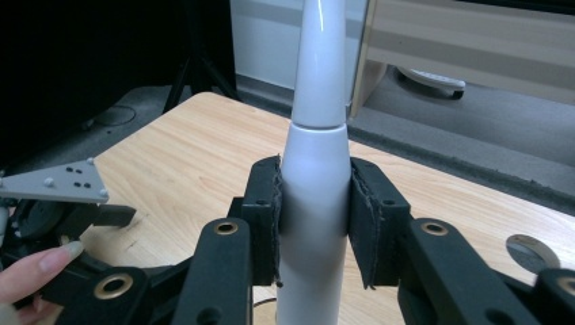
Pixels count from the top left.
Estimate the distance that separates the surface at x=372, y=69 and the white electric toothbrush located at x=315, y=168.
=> 1.53m
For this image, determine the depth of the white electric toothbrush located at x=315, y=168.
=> 0.09m
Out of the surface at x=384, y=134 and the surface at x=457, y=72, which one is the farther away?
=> The surface at x=384, y=134
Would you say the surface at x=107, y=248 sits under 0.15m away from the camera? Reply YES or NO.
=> NO
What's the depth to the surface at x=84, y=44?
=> 1.20m
